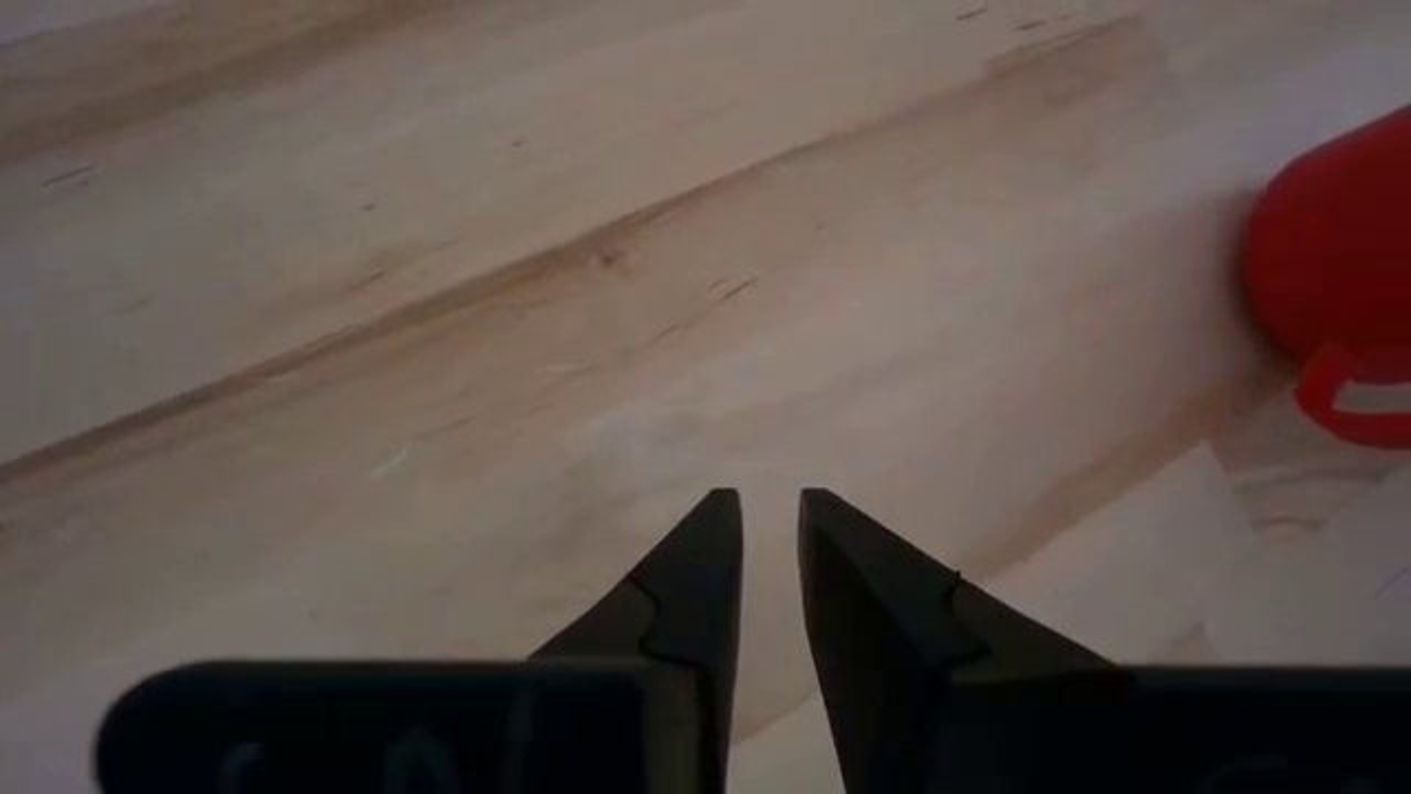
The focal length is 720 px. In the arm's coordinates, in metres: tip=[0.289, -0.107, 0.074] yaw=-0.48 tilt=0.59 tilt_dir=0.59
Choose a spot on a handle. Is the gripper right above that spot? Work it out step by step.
Handle: at (1363, 428)
Spot straight below the gripper: (652, 523)
Gap right in the picture ~ 0.187 m
Gap up in the picture ~ 0.025 m
Picture right, in the arm's axes = (cos(yaw), sin(yaw)) = (cos(-0.48), sin(-0.48)) = (0.887, -0.462)
Picture up, in the arm's axes = (-sin(yaw), cos(yaw)) = (0.462, 0.887)
Move = gap right * picture right + gap up * picture up = 0.187 * (0.887, -0.462) + 0.025 * (0.462, 0.887) = (0.177, -0.064) m
New position = tip + move = (0.289, -0.107) + (0.177, -0.064) = (0.466, -0.171) m
Length of the move = sqrt(0.177**2 + (-0.064)**2) = 0.188 m
Lined up (within 0.02 m)? 0.188 >= 0.02, so no
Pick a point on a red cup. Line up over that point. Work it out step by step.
Red cup: at (1330, 223)
Spot straight below the gripper: (652, 523)
Gap right in the picture ~ 0.194 m
Gap up in the picture ~ 0.087 m
Picture right, in the arm's axes = (cos(yaw), sin(yaw)) = (cos(-0.48), sin(-0.48)) = (0.887, -0.462)
Picture up, in the arm's axes = (-sin(yaw), cos(yaw)) = (0.462, 0.887)
Move = gap right * picture right + gap up * picture up = 0.194 * (0.887, -0.462) + 0.087 * (0.462, 0.887) = (0.212, -0.012) m
New position = tip + move = (0.289, -0.107) + (0.212, -0.012) = (0.501, -0.119) m
Length of the move = sqrt(0.212**2 + (-0.012)**2) = 0.212 m
Lined up already (within 0.02 m)? 0.212 >= 0.02, so no
